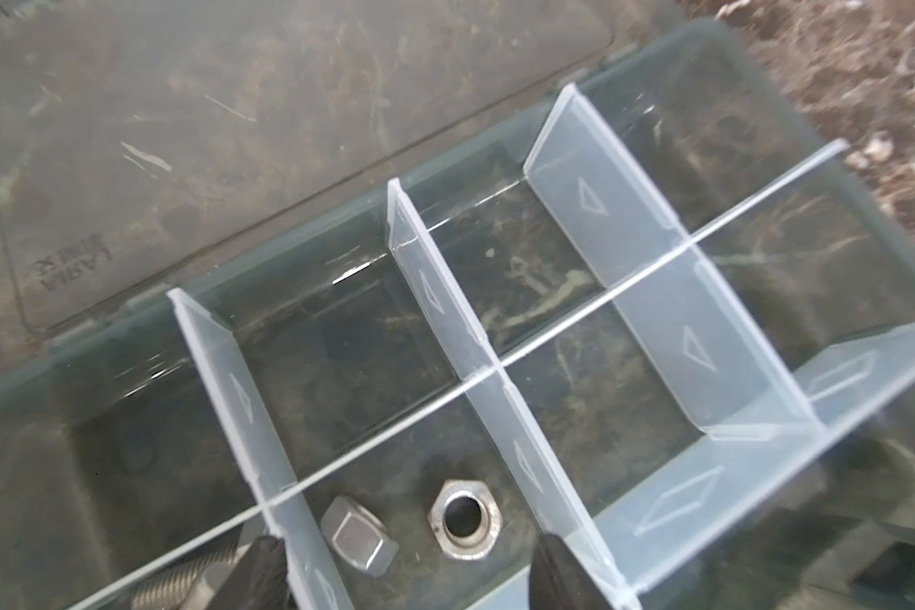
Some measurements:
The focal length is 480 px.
**What's the camera depth reading for the pale divider at pixel (x=319, y=600) (inches)? No need to be exact.**
5 inches.

**Tell me if the tool tip is pointed at the pale divider at pixel (x=319, y=600) with no more than 1 inch of miss.**
No.

